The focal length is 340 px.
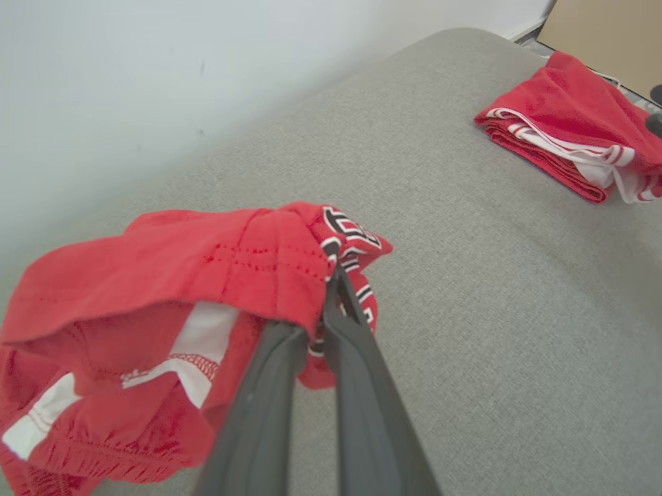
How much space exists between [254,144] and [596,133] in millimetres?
350

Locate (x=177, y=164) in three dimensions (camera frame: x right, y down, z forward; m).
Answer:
(-0.232, -0.126, 0.491)

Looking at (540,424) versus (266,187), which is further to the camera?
(266,187)

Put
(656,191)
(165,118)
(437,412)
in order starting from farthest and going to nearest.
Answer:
(165,118) > (656,191) > (437,412)

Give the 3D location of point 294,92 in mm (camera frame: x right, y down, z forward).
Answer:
(-64, -265, 566)

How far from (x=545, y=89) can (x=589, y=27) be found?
107.6 cm

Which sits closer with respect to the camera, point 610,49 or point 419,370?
point 419,370

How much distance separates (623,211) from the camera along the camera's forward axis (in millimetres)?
346

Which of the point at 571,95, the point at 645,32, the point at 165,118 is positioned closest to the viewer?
the point at 571,95

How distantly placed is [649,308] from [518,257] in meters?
0.12

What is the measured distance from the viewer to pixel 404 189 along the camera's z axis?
320mm

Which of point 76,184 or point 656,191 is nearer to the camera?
point 656,191

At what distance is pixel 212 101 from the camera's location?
1.508ft

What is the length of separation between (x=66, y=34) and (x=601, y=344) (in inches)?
21.27

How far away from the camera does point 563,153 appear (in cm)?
34.8

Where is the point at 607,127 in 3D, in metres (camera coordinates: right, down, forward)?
(0.273, -0.120, 0.337)

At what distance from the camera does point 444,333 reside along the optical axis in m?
0.25

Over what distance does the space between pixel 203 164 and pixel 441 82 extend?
1.030 ft

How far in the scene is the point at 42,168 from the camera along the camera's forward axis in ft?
1.16

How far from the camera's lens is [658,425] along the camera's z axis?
252mm

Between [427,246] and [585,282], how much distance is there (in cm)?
14.0

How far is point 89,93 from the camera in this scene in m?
0.34

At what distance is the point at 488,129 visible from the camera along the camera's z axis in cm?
37.2
